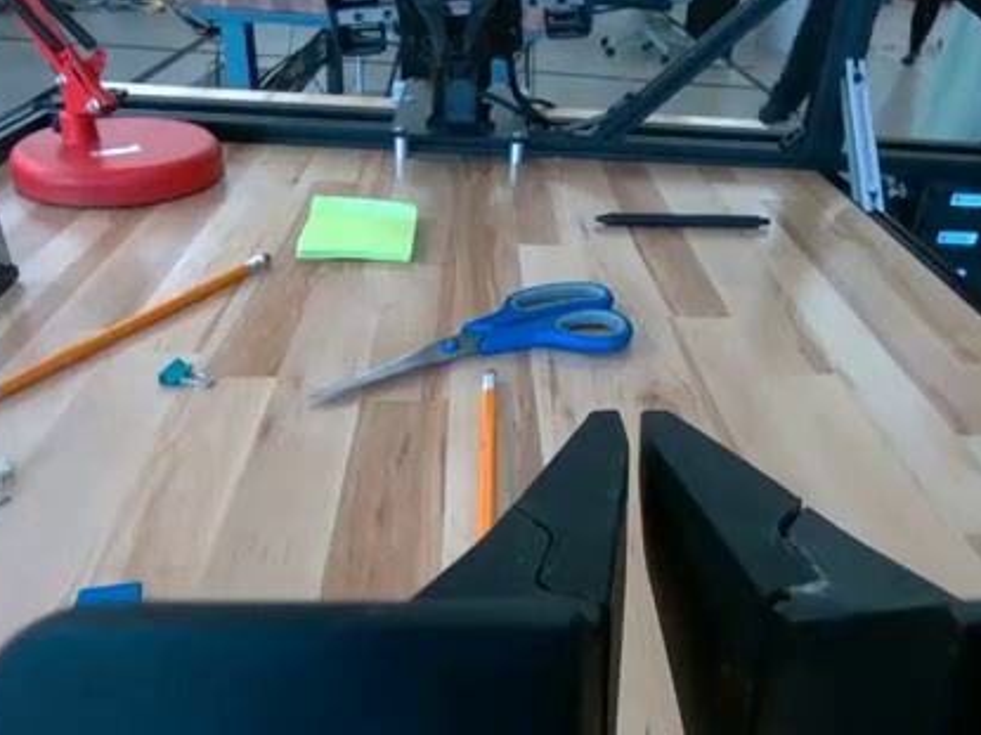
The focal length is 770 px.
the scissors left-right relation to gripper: left
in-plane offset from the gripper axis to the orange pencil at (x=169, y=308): left by 24 cm, down by 9 cm
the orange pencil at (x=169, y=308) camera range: 43 cm
